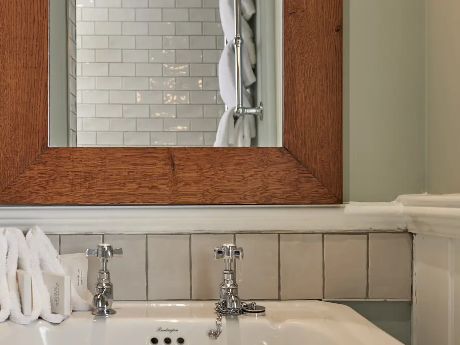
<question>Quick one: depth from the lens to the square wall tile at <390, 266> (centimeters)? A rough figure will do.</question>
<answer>110 cm or so.</answer>
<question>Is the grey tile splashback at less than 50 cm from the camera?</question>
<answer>no</answer>
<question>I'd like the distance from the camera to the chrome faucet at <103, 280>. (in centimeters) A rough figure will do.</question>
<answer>103 cm.</answer>
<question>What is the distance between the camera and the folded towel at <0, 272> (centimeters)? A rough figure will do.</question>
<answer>Close to 99 cm.</answer>
